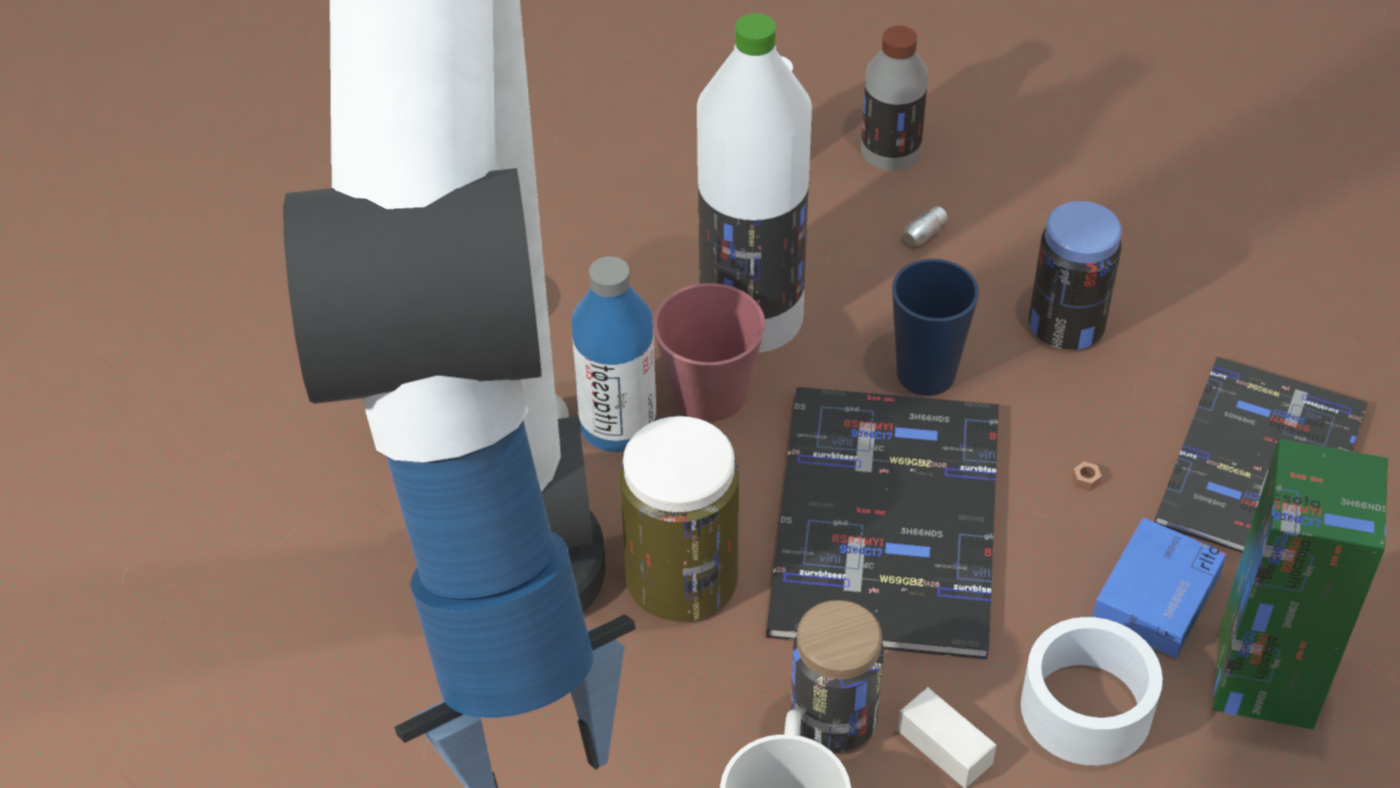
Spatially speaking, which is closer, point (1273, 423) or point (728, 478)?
point (728, 478)

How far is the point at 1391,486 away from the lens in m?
1.651

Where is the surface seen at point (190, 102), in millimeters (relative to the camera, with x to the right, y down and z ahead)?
(-478, -274, 1965)

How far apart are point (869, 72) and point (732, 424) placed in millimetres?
359

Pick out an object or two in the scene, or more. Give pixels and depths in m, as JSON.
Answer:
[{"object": "box", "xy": [1160, 586], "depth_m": 1.555}, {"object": "bottle", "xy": [613, 358], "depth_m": 1.596}]

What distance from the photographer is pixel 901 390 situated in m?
1.722

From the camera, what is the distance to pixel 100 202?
187.7 centimetres

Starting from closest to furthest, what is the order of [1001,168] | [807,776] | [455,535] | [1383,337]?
[455,535]
[807,776]
[1383,337]
[1001,168]

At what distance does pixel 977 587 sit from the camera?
1.576 meters

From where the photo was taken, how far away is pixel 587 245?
183.6 centimetres

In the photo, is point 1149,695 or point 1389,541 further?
point 1389,541

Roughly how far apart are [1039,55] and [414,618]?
2.767 feet

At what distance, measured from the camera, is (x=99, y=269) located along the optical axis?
1.822 meters

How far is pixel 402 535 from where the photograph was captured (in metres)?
1.628

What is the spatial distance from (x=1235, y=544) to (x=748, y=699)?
0.400m

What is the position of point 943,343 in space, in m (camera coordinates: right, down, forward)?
(0.193, -0.040, 1.660)

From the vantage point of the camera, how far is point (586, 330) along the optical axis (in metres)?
1.590

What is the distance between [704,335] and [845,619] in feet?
1.174
